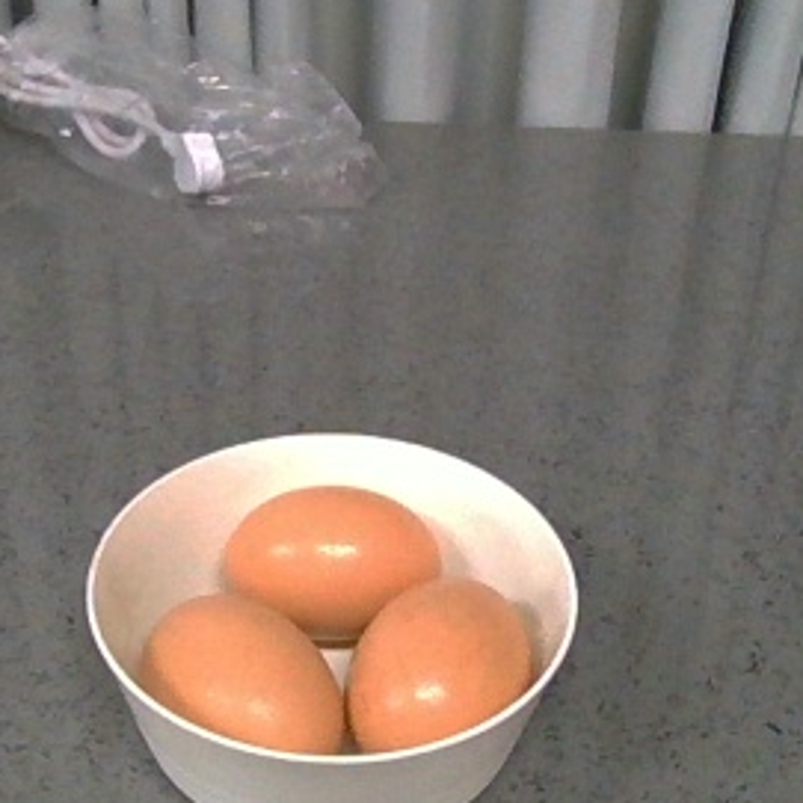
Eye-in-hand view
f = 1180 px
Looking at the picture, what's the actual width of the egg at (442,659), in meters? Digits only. 0.044
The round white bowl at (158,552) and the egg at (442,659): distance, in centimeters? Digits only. 8.8
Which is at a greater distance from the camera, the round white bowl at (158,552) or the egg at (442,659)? round white bowl
